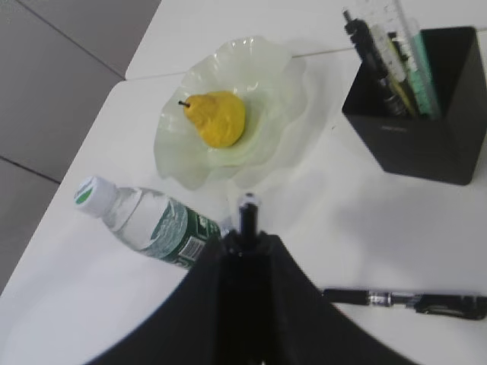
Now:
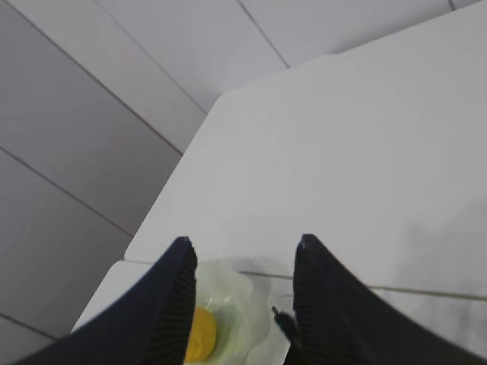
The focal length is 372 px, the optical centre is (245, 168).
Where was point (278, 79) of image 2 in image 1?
out of view
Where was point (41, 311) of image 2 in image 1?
[40, 151]
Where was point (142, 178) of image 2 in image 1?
[129, 15]
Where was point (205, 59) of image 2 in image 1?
out of view
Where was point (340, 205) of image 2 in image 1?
out of view
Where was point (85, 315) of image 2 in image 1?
[91, 135]
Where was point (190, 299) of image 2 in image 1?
on the gripper
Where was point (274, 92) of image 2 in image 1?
out of view
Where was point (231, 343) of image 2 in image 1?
[263, 124]
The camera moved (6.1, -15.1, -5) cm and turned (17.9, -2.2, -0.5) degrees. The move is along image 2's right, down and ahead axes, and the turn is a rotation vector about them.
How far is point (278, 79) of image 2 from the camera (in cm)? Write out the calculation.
Same point in image 1: out of view, so can't triangulate
Depth by eye ≈ 101.8 cm
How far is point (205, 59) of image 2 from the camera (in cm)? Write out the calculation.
Same point in image 1: out of view, so can't triangulate
Depth by eye ≈ 112.6 cm
